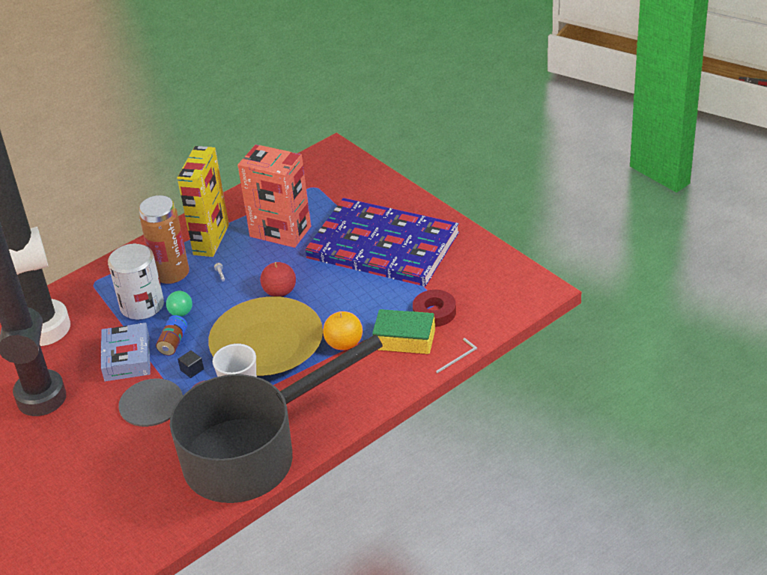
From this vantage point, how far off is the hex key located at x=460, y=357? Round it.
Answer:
2.2m, roughly.
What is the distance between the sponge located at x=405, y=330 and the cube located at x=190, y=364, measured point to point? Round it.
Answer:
Around 0.3m.
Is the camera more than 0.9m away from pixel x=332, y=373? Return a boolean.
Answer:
true
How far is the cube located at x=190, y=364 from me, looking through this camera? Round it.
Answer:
Maybe 2.2m.
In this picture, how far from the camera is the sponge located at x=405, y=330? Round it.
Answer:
Roughly 2.2m.
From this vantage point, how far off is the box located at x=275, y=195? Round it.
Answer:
Roughly 2.3m from the viewpoint.
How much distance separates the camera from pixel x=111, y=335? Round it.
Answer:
Pixel x=111, y=335 sits about 2.2m away.
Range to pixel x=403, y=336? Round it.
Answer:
I'd say 2.2m.
